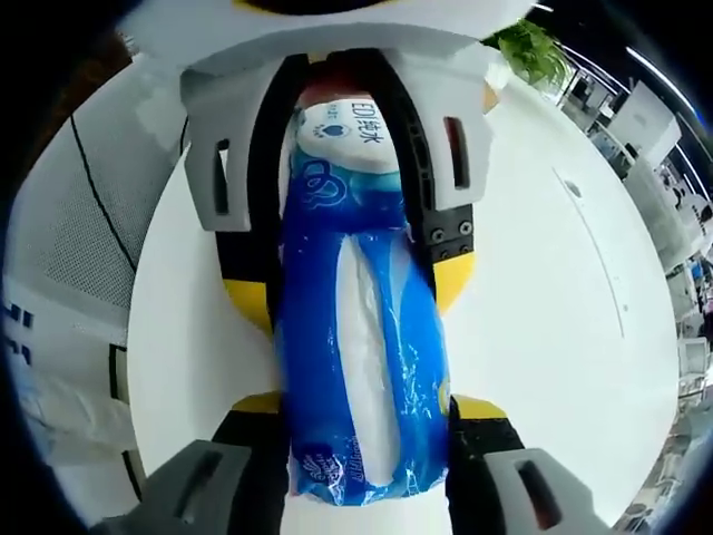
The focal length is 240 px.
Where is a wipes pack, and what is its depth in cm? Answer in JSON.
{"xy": [358, 331], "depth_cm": 8.9}
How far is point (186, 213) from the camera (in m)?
0.17
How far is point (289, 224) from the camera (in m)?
0.11
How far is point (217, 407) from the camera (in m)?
0.12
